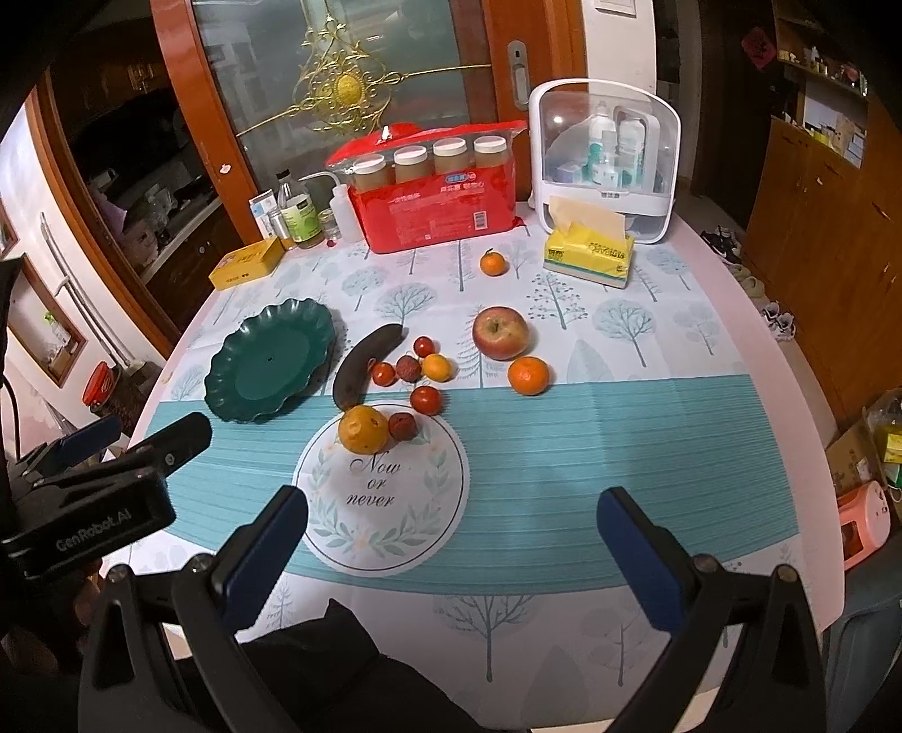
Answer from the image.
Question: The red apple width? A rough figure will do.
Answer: It's about 7 centimeters across.

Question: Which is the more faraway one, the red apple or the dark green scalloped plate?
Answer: The dark green scalloped plate, it's more distant.

